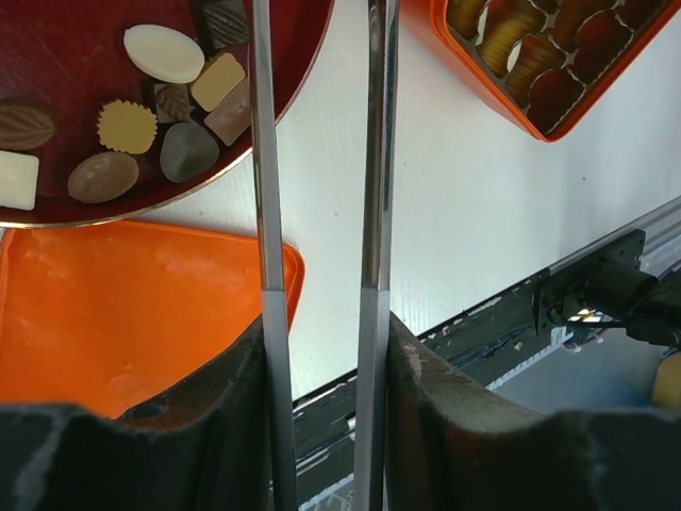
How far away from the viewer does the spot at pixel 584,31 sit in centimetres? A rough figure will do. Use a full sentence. The photo places the spot at pixel 584,31 at a depth of 33 cm.
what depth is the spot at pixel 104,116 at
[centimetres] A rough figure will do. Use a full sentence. The distance from the camera to the spot at pixel 104,116 is 23 cm.
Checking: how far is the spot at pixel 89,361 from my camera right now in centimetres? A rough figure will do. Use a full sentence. The spot at pixel 89,361 appears at a camera distance of 29 cm.
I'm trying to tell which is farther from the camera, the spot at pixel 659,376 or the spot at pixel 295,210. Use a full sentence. In terms of distance to the camera, between the spot at pixel 659,376 and the spot at pixel 295,210 the larger belongs to the spot at pixel 659,376.
